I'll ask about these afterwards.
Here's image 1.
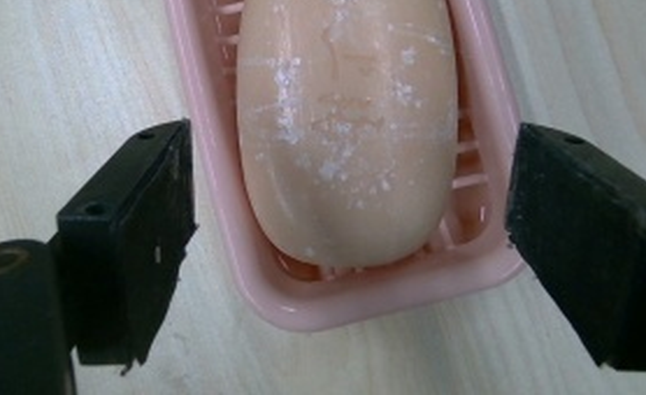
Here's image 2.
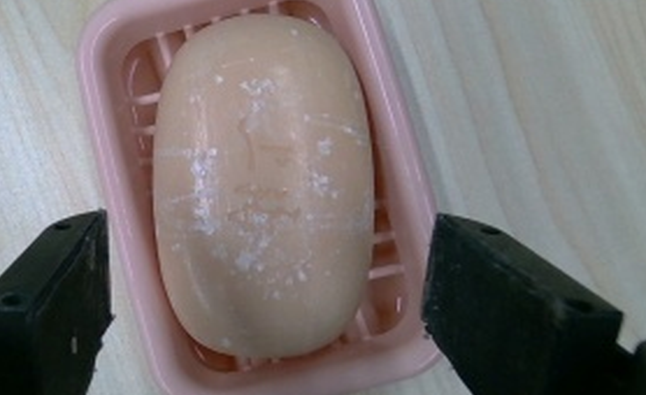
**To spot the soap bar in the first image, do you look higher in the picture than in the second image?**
yes

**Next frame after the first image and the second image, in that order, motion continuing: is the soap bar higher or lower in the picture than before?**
lower

